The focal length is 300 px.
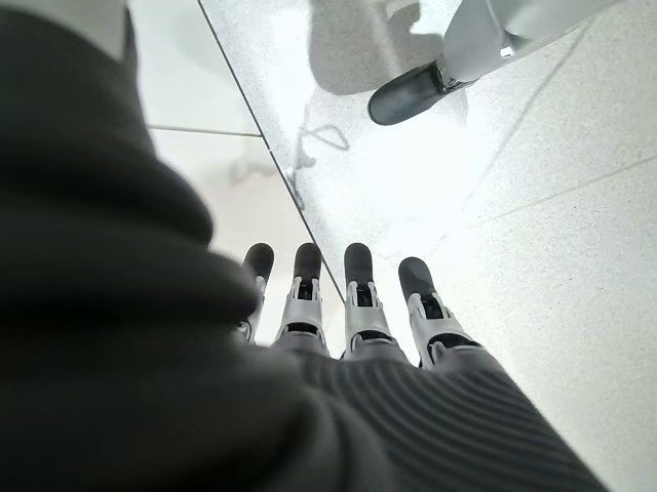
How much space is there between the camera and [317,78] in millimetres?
477

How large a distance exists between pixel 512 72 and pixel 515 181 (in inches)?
6.19

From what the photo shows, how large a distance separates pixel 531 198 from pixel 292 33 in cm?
45.0

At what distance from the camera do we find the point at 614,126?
0.430m

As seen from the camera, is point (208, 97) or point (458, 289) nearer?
point (208, 97)

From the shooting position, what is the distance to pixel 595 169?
45.0cm

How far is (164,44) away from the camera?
0.297 meters

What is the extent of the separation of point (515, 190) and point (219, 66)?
475 millimetres

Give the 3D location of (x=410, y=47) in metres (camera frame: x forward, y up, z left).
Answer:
(0.450, 0.297, -0.158)

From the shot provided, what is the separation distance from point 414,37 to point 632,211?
42.6 centimetres

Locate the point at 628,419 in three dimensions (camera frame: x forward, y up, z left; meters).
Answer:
(0.538, -0.317, -0.599)

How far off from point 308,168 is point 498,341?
17.82 inches

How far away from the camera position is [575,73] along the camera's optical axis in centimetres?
42.1

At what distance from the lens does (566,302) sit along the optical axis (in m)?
0.507

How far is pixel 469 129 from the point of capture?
0.463 metres

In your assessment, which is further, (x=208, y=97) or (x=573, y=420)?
(x=573, y=420)

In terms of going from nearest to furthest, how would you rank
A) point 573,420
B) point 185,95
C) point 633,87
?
point 185,95, point 633,87, point 573,420

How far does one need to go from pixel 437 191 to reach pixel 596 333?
36.9 cm

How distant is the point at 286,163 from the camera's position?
51.3cm

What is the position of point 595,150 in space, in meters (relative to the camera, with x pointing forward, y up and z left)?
(0.443, 0.145, -0.431)

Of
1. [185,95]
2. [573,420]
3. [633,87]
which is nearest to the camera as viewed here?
[185,95]

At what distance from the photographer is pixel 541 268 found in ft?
1.638
